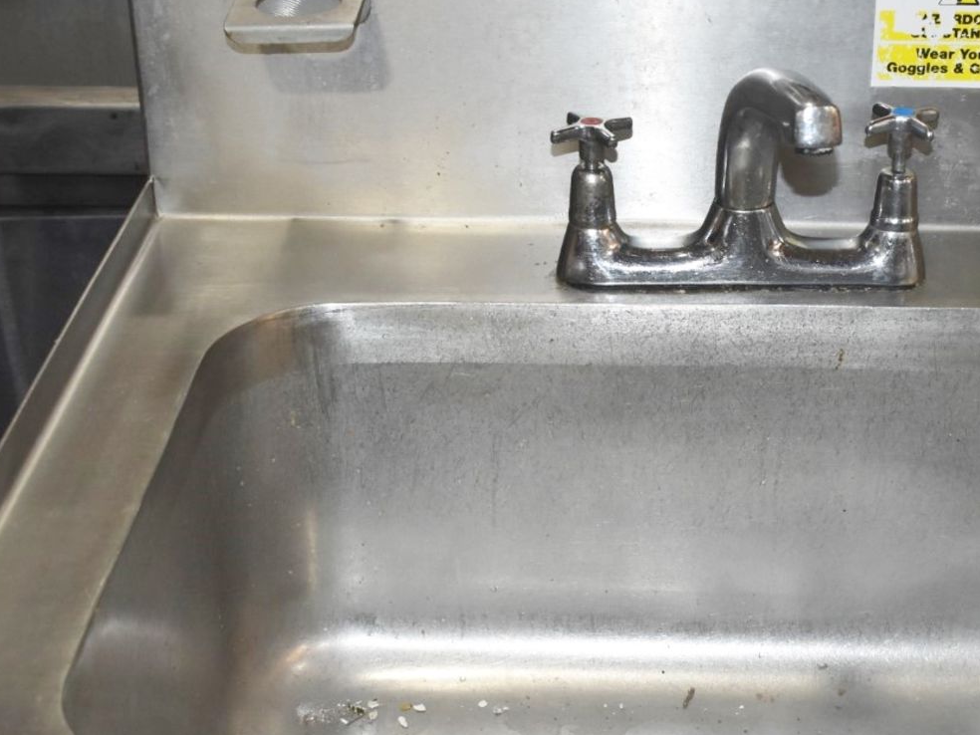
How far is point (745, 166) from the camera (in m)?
1.125
